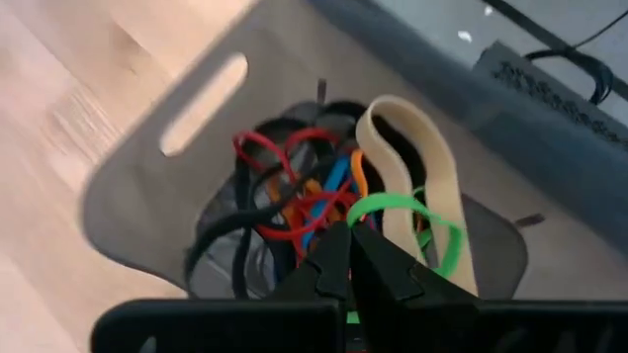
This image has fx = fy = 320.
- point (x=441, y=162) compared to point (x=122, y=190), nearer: point (x=122, y=190)
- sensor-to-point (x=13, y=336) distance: 170 millimeters
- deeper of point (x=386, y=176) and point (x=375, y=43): point (x=375, y=43)
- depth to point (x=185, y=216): 181 millimeters
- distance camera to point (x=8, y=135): 204 millimeters
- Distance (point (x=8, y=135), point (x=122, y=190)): 150 millimeters
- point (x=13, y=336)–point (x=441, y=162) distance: 243 millimeters
